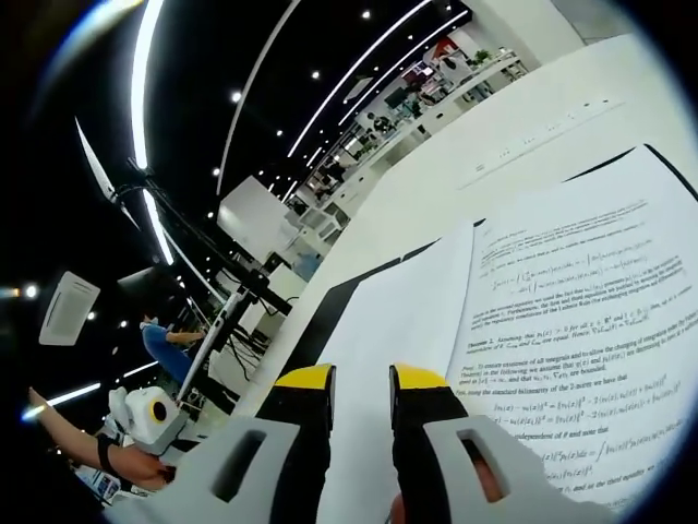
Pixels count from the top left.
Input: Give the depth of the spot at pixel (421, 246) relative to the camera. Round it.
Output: about 10 in
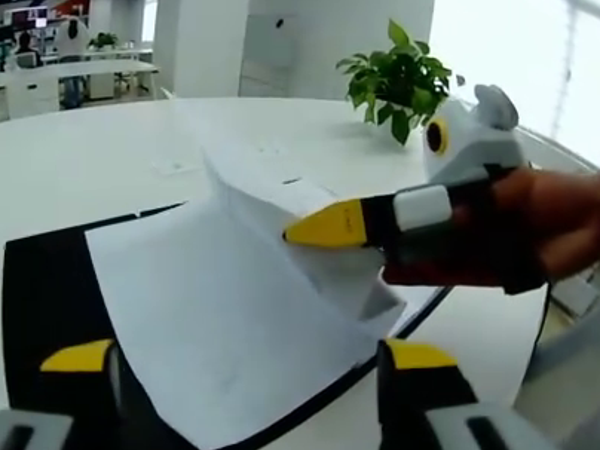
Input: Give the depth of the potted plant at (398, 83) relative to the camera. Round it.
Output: about 33 in
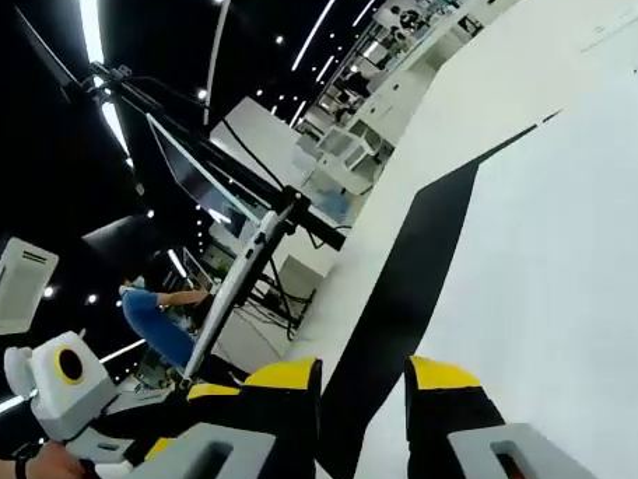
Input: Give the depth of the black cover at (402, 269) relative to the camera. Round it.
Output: about 11 in
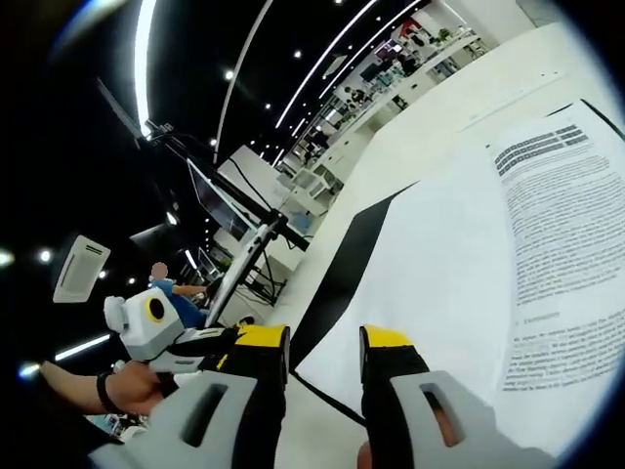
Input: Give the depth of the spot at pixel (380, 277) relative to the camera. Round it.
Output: about 9 in
